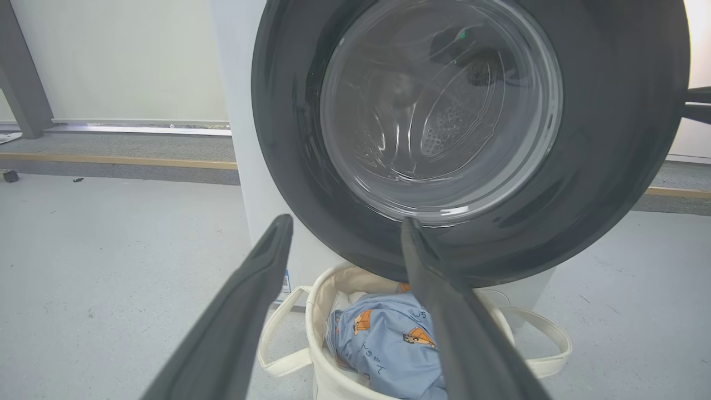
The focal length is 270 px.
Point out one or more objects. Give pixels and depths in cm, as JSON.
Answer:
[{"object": "pale wall", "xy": [122, 60], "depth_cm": 112.9}, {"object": "white washing machine", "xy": [233, 56], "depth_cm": 35.6}]

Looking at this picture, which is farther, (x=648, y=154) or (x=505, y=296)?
(x=505, y=296)

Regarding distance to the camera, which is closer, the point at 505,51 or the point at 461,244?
the point at 505,51

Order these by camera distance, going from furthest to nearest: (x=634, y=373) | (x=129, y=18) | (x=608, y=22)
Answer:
1. (x=129, y=18)
2. (x=634, y=373)
3. (x=608, y=22)

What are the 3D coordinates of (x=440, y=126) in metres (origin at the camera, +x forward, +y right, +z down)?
(0.405, 0.132, -0.099)

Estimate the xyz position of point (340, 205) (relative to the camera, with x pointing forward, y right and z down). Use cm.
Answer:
(42.1, -1.9, 2.0)

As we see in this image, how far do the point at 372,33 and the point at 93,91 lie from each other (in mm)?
1519

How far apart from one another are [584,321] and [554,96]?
56.0 cm

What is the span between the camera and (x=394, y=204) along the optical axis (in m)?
0.450

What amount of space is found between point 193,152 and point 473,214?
1128 millimetres

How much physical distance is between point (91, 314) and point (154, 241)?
254 mm

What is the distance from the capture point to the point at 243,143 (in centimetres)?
41.5

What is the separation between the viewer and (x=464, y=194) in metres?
0.425

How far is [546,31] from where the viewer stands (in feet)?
0.953

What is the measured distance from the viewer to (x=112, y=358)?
495 millimetres

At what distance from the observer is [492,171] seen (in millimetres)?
403

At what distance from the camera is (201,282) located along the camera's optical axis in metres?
0.668

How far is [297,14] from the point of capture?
0.314 metres
